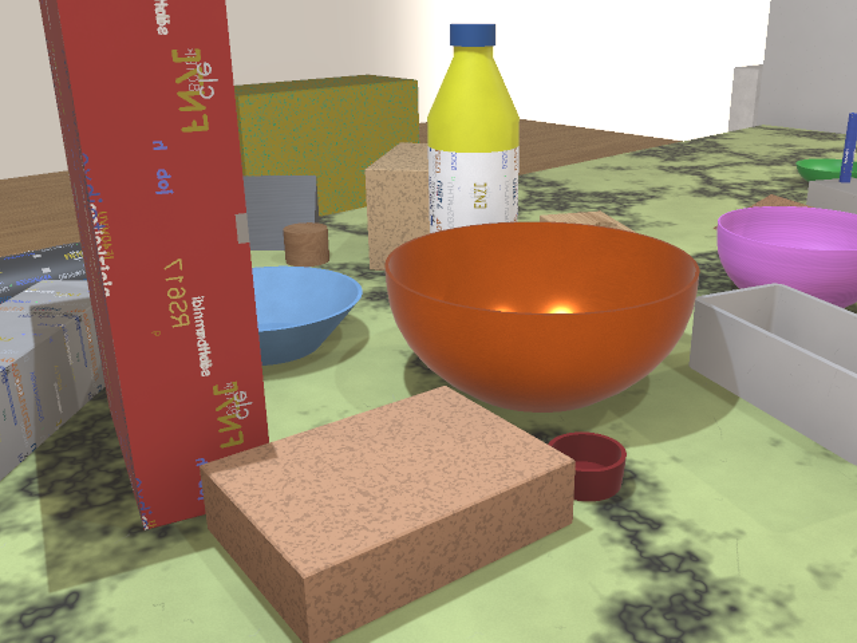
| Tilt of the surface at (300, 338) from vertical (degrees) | 40° |
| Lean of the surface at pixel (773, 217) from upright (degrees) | 3° |
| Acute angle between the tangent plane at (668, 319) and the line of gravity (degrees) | 6° |
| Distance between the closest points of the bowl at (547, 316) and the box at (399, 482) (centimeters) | 1.4 cm |
